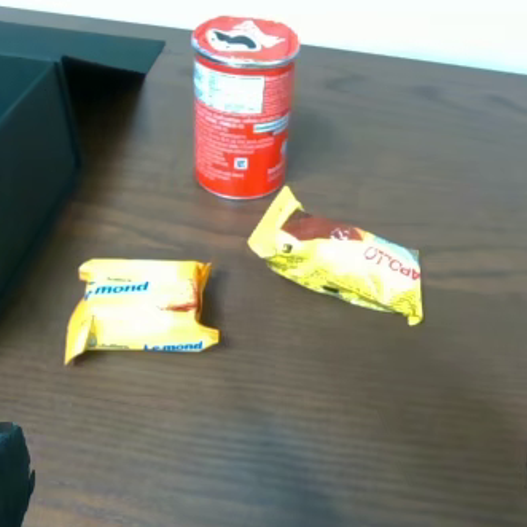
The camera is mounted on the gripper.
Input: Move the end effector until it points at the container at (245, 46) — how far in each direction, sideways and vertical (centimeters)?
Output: left by 1.7 cm, up by 6.6 cm
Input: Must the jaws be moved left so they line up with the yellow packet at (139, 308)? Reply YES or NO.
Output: YES
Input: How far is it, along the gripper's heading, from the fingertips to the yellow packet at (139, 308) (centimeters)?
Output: 15.8 cm
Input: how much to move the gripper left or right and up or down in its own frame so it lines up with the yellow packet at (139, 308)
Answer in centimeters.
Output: left by 6.7 cm, down by 5.3 cm
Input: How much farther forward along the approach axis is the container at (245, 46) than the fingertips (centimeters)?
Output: 26.6 cm
